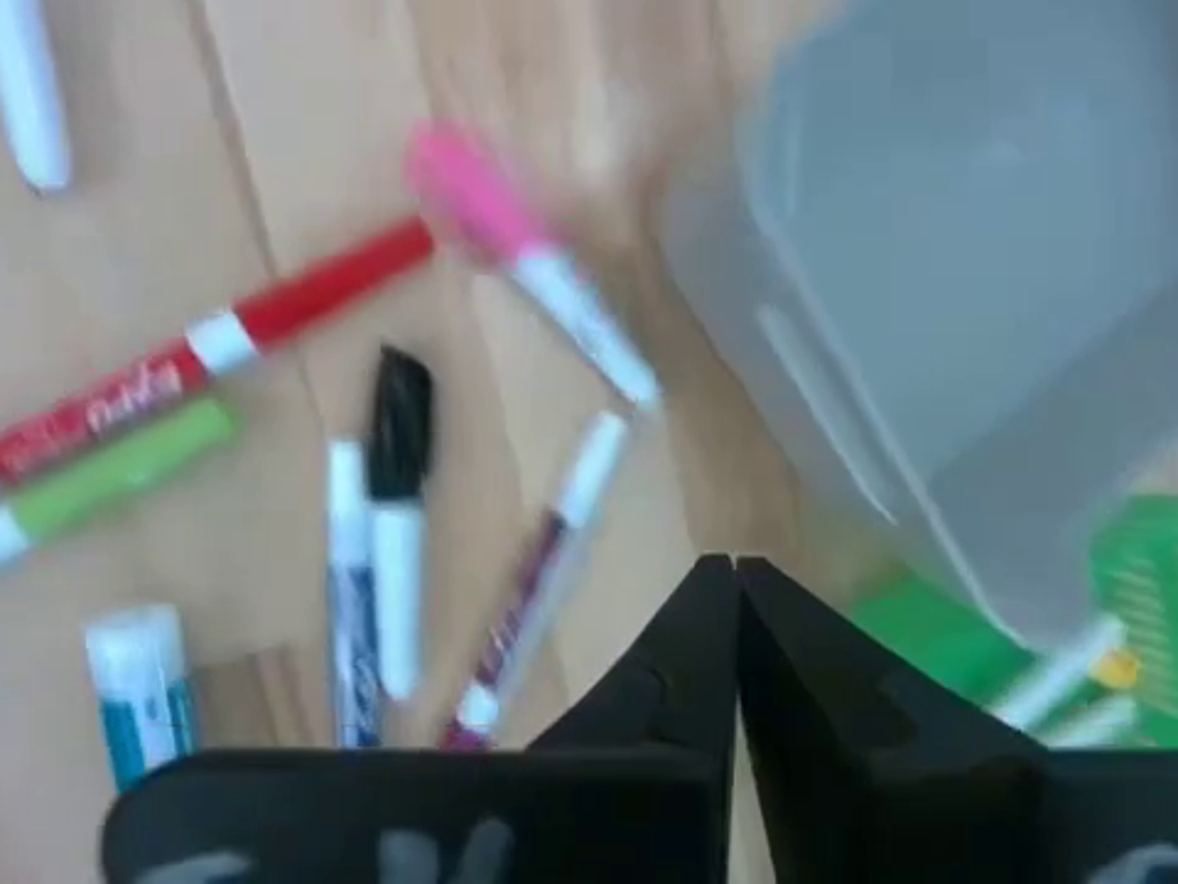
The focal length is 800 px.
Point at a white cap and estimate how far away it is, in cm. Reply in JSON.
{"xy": [133, 637], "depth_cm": 18.1}
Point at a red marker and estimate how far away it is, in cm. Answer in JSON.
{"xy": [271, 317], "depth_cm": 18.4}
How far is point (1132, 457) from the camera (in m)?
0.222
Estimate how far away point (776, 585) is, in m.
0.095
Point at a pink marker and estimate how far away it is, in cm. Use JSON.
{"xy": [462, 185], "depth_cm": 19.8}
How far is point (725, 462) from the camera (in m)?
0.231
